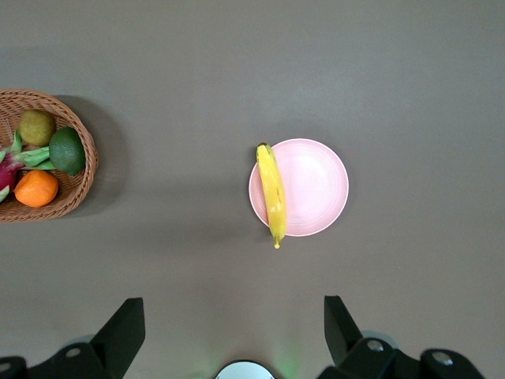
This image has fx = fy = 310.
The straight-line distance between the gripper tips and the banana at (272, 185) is forty-two centimetres.
